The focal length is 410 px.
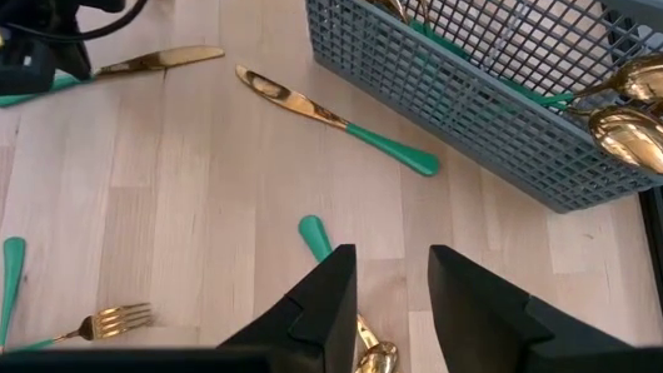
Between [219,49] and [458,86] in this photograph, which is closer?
[458,86]

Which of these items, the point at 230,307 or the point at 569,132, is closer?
the point at 569,132

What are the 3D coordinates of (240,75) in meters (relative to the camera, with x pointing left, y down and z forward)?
(0.093, -0.114, 0.429)

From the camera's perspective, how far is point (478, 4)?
38.4 centimetres

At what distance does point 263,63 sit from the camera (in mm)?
437

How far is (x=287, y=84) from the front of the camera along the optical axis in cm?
43.0

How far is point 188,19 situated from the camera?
1.483ft

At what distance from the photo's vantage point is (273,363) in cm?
3.8

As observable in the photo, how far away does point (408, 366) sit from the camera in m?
0.357

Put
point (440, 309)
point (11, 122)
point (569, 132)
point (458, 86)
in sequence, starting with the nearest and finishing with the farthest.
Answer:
1. point (440, 309)
2. point (569, 132)
3. point (458, 86)
4. point (11, 122)

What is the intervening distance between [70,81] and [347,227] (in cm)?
31.9

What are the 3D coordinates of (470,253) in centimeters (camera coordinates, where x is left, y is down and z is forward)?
(-13.3, 6.4, 38.2)

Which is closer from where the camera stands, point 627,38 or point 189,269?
point 627,38

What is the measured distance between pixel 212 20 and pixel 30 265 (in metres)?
0.299

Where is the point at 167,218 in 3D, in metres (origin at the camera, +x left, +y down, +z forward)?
(0.155, 0.030, 0.393)

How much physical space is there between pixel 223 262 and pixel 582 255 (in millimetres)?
342

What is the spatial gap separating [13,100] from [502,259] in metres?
0.507

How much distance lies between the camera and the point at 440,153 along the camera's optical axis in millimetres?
409

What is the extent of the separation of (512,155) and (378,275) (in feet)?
0.530

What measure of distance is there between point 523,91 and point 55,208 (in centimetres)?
45.2

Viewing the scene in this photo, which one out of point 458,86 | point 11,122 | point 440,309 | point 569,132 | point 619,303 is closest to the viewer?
point 440,309

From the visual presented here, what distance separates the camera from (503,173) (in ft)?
1.279

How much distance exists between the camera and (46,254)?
0.386m
